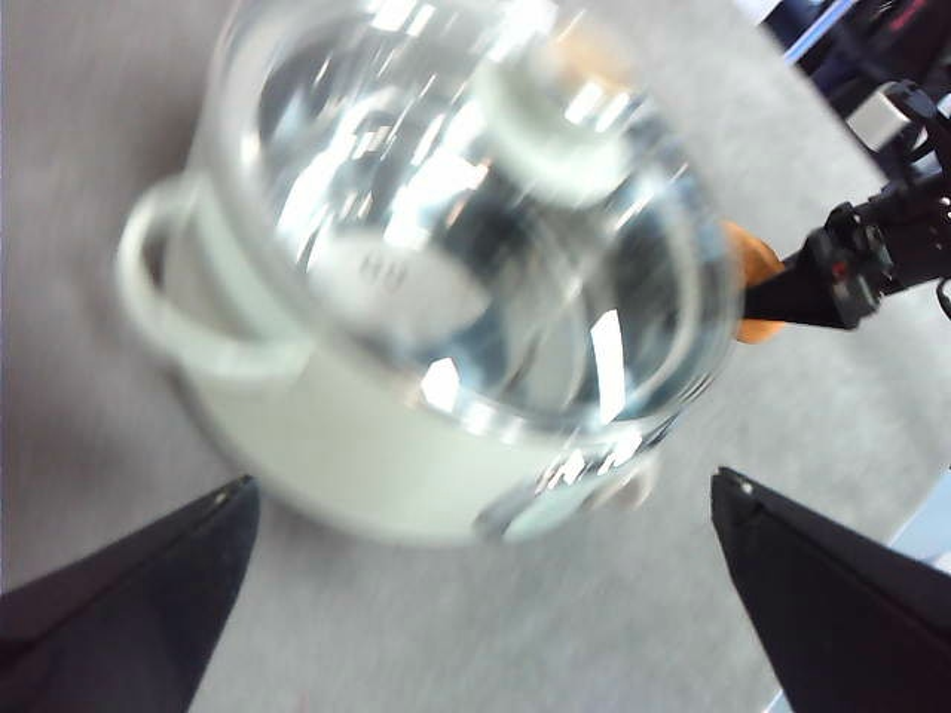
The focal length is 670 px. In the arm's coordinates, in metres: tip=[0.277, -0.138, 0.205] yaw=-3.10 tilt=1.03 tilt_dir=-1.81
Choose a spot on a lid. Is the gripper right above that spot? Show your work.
Lid: at (464, 192)
Spot straight below the gripper: (281, 674)
Offset right in the picture ~ 0.048 m
Offset up in the picture ~ 0.249 m
Picture right, in the arm's axes = (cos(yaw), sin(yaw)) = (cos(-3.10), sin(-3.10)) = (-0.999, -0.042)
Picture up, in the arm's axes = (-sin(yaw), cos(yaw)) = (0.042, -0.999)
Move = offset right * picture right + offset up * picture up = 0.048 * (-0.999, -0.042) + 0.249 * (0.042, -0.999) = (-0.037, -0.251) m
Target = tip + move = (0.277, -0.138) + (-0.037, -0.251) = (0.240, -0.389) m
Distance to move = sqrt((-0.037)**2 + (-0.251)**2) = 0.254 m
Lined up (within 0.02 m)? 0.254 >= 0.02, so no
